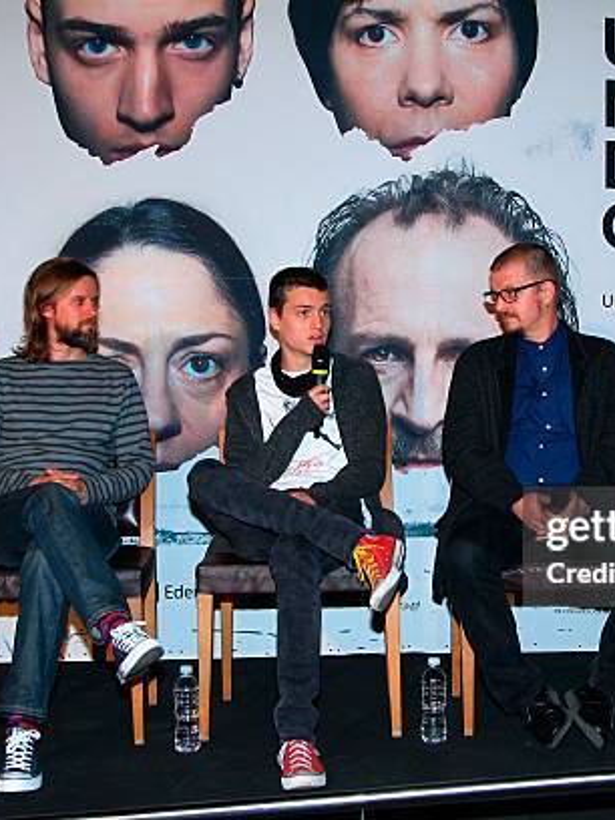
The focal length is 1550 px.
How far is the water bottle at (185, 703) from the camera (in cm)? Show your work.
Edges: (186, 664), (187, 754)
True size: about 24.6 cm
Size in the image = sqrt((187 - 186)^2 + (754 - 664)^2) = 90 px
Distance = focal length * true size / size in the image = 1550 * 24.6 / 90 = 423.7 cm
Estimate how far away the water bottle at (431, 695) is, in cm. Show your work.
Edges: (434, 656), (433, 745)
True size: about 25.1 cm
Size in the image = sqrt((434 - 433)^2 + (745 - 656)^2) = 89 px
Distance = focal length * true size / size in the image = 1550 * 25.1 / 89 = 437.1 cm
